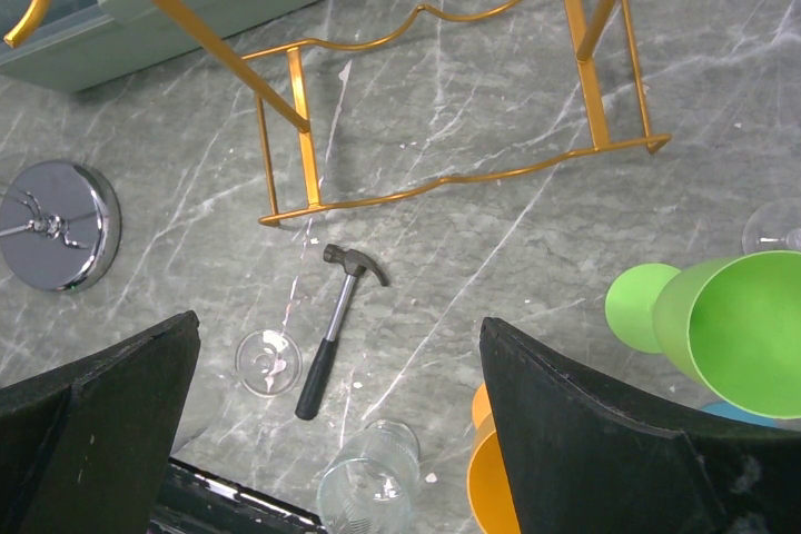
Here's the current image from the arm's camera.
- the black-handled hammer depth value: 17 inches
- lateral move to align with the green cup: right 10 inches
- the green cup camera distance: 13 inches
